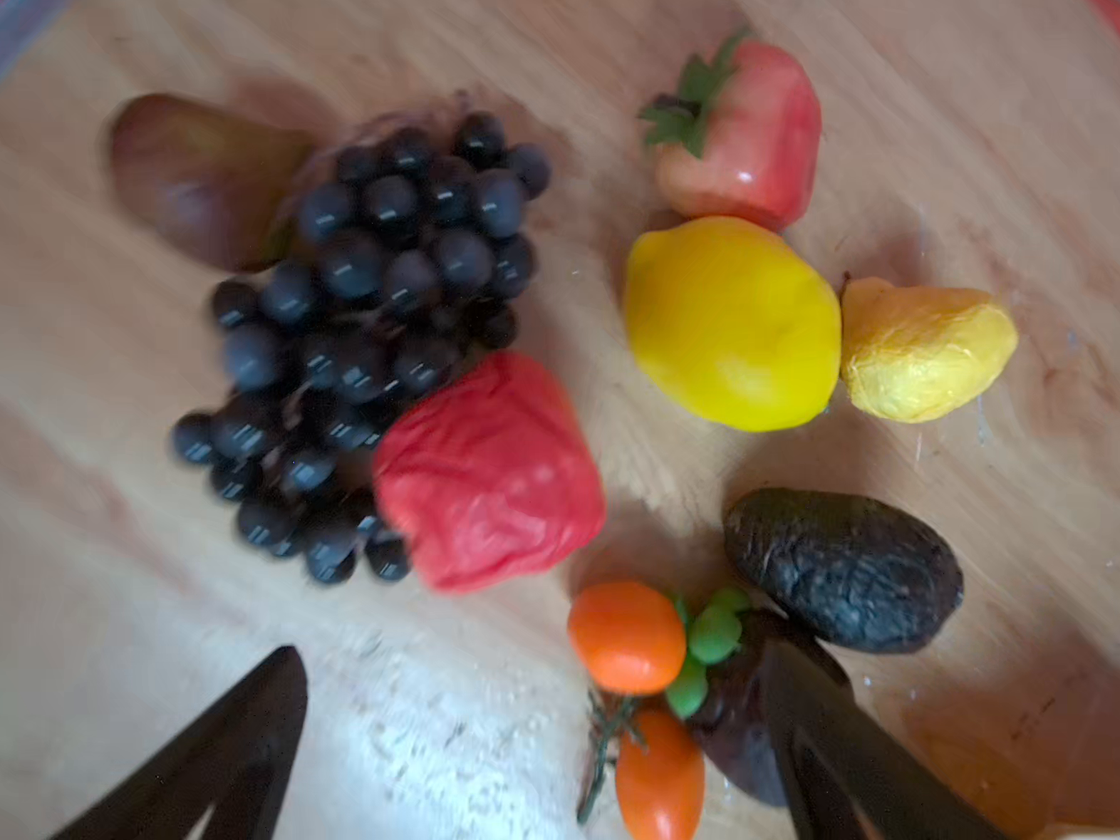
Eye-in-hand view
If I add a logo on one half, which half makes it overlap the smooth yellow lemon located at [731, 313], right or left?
right
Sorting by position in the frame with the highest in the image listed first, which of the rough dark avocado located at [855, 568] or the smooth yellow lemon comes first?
the smooth yellow lemon
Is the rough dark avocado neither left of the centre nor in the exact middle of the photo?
yes
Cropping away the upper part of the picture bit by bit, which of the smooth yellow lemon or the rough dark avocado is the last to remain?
the rough dark avocado
